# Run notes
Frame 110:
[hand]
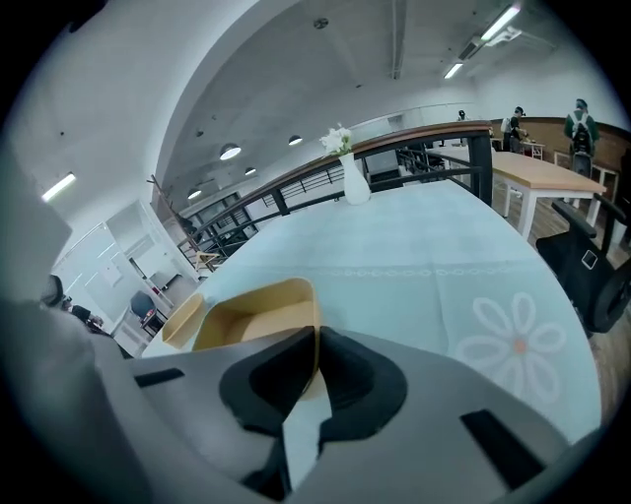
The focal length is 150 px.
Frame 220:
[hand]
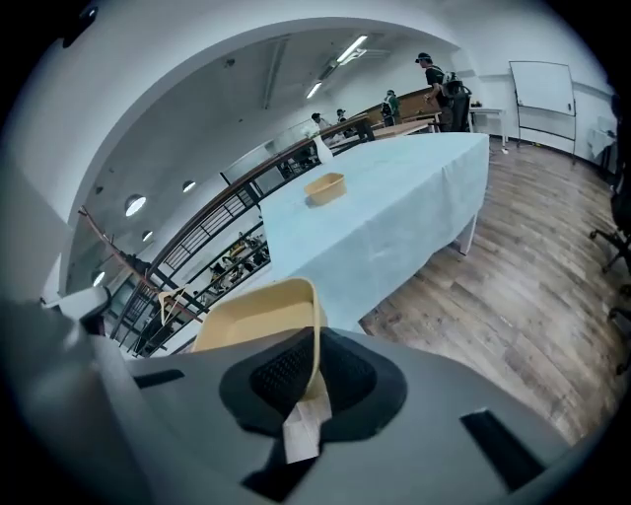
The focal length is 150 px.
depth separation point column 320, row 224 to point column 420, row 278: 0.51 meters
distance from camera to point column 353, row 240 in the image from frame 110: 0.38 meters
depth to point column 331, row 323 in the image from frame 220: 0.37 meters
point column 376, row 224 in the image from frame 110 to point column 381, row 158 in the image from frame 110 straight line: 6.42 meters
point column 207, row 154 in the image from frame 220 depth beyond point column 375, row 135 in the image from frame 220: 2.68 meters
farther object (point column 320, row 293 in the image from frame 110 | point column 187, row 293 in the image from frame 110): Point column 187, row 293 in the image from frame 110
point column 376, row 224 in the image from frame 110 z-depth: 0.40 meters
